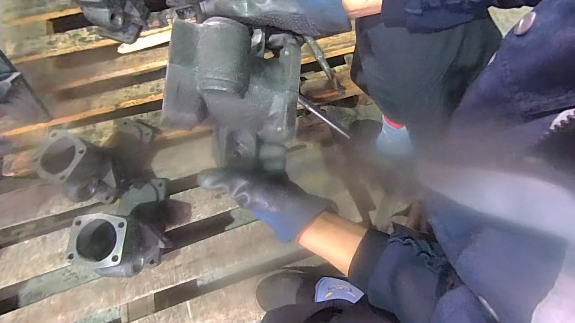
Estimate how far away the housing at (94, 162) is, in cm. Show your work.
Edge pixels: (36, 151), (159, 131)
Actual span ≈ 26.4 cm
Span in pixels = sqrt((159 - 36)^2 + (151 - 131)^2) = 125 px
Focal length ≈ 280 px
Depth = focal length * actual span / span in pixels = 280 * 26.4 / 125 = 59.1 cm
